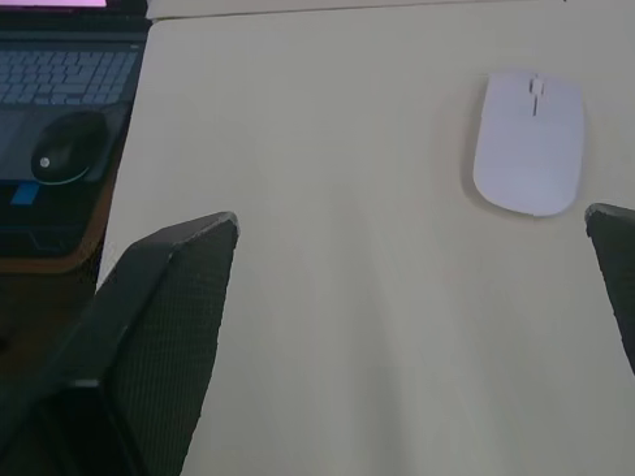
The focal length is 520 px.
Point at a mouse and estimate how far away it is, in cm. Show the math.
Location: (532, 126)
Endpoints: (479, 135), (582, 152)
Span in the image = sqrt((582 - 479)^2 + (152 - 135)^2) = 104 px
True span: about 5.6 cm
Depth = focal length * true span / span in the image = 520 * 5.6 / 104 = 28.0 cm
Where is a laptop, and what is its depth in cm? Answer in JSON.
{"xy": [33, 55], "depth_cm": 63.6}
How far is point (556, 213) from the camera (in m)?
0.258
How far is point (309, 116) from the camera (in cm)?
30.5
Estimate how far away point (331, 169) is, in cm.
27.8
